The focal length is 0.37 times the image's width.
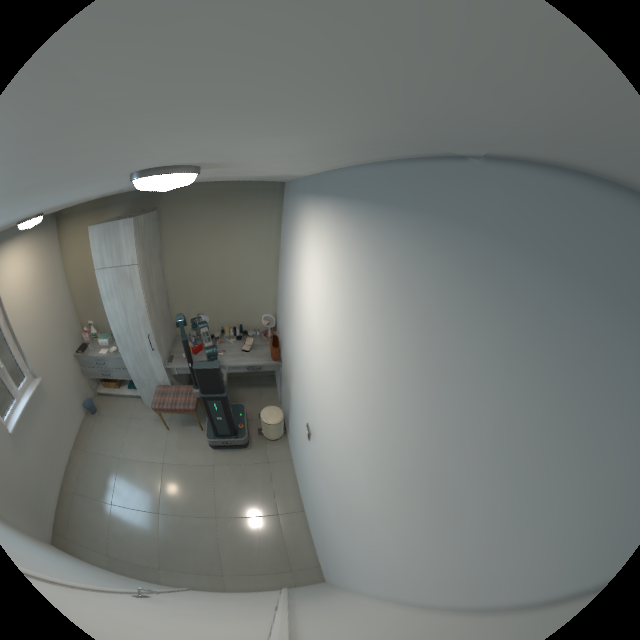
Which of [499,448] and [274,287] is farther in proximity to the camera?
[274,287]

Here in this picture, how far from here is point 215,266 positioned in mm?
2336

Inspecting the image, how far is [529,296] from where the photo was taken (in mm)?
187

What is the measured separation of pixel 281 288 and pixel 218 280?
0.755 metres

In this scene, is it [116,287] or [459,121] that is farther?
[116,287]

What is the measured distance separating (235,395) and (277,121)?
123.22 inches

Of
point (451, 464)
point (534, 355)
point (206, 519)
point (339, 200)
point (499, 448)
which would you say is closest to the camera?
point (534, 355)

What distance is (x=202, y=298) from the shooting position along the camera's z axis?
2.476 metres

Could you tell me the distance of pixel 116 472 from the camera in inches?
58.92

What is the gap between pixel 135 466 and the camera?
1.660 m

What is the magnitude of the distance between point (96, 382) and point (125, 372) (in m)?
0.880

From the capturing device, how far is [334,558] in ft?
2.864

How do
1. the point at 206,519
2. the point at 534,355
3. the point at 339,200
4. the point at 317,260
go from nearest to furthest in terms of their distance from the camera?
1. the point at 534,355
2. the point at 339,200
3. the point at 317,260
4. the point at 206,519

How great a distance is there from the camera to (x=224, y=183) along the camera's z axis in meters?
1.917

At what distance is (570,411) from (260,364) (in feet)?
8.173

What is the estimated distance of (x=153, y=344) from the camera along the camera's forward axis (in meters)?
1.958

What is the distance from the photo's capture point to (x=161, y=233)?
6.457 feet

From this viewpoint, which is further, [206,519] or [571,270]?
[206,519]

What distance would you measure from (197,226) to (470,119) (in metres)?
2.506

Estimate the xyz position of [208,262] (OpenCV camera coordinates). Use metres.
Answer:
(-1.199, -0.618, 2.290)

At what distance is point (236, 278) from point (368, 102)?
8.283ft

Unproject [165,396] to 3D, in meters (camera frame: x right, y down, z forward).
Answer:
(-1.686, 0.835, 2.096)

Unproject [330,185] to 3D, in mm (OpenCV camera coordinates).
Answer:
(40, -517, 804)
